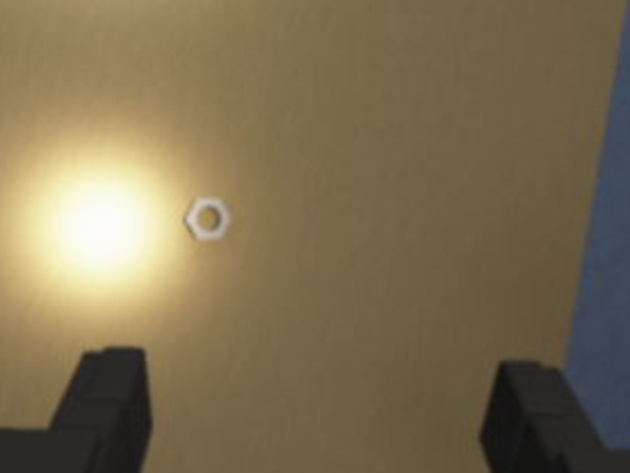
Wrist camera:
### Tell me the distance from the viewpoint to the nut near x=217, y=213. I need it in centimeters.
37.6

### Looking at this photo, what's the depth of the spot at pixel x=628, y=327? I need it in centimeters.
166.1

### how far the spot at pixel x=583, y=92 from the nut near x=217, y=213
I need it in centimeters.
35.6

